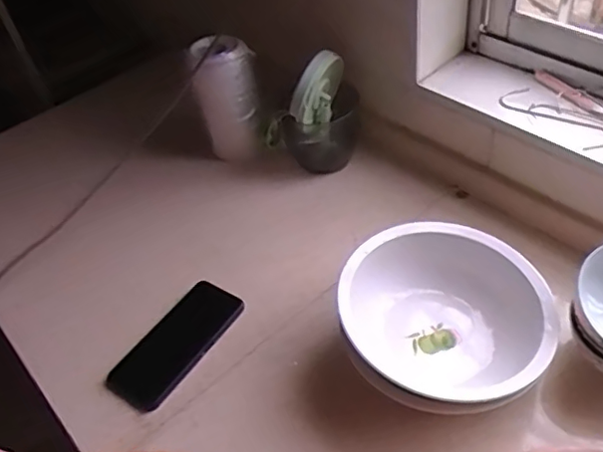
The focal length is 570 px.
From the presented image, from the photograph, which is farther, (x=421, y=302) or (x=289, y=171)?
(x=289, y=171)

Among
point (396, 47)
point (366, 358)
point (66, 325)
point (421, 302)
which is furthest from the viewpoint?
point (396, 47)

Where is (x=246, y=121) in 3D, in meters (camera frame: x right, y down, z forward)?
(-0.087, -0.166, 0.919)

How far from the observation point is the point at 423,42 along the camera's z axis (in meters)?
0.79

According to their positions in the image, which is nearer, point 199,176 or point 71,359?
point 71,359

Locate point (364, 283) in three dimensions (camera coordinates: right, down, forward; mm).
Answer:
(71, 64, 637)

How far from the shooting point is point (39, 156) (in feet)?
3.16

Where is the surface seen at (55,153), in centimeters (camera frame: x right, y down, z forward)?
(-40.2, -11.8, 96.0)

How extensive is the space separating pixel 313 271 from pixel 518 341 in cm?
28.1

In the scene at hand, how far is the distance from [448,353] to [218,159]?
1.744 ft

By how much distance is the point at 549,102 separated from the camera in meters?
0.74

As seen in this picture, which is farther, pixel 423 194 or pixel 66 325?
pixel 423 194

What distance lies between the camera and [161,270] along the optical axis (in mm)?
851

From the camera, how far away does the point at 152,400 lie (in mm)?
659

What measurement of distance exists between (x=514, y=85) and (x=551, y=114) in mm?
79

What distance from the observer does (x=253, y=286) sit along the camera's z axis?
0.81m

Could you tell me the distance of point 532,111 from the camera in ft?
2.42

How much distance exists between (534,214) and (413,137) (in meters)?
0.21

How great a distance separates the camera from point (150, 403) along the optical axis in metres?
0.66

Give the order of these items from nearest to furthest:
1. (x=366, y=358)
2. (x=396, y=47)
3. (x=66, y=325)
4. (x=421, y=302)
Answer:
1. (x=366, y=358)
2. (x=421, y=302)
3. (x=66, y=325)
4. (x=396, y=47)

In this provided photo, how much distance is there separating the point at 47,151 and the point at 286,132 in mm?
408

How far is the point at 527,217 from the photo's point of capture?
78.5 centimetres

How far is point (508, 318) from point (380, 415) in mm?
203
